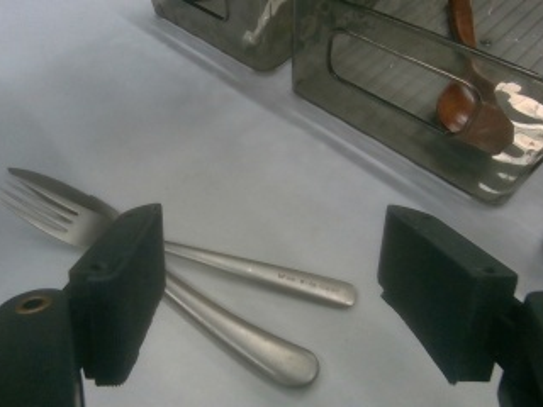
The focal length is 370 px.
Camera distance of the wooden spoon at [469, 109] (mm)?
Somewhere near 182 mm.
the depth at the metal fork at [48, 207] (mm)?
202 mm or so.
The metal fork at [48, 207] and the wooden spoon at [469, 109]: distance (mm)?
approx 227 mm
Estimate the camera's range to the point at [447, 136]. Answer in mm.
Looks like 194 mm.
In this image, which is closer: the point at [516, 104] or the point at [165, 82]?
It looks like the point at [516, 104] is nearer.
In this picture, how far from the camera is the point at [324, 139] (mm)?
The camera is 239 mm from the point at [324, 139].
